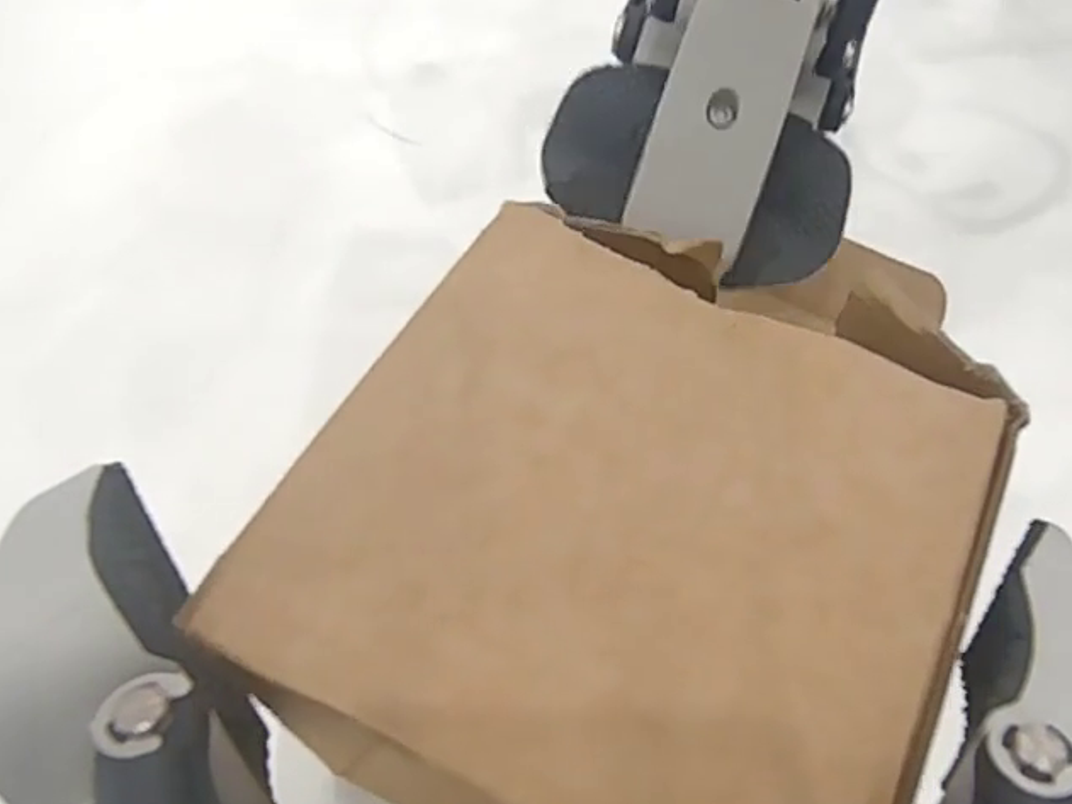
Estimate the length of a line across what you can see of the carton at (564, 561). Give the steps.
Real size ≈ 8.2 cm
Opposite edges: (304, 450), (932, 720)
Apparent size = √((932 - 304)² + (720 - 450)²) = 684 px
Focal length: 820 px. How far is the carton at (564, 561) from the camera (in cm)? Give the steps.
Distance = focal length · real size / apparent size = 820 · 8.2 / 684 = 9.8 cm
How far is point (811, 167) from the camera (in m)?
0.152
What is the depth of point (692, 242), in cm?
13.9
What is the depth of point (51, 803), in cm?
8.0
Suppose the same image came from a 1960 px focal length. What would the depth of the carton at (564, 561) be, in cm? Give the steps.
Distance = focal length · real size / apparent size = 1960 · 8.2 / 684 = 23.5 cm
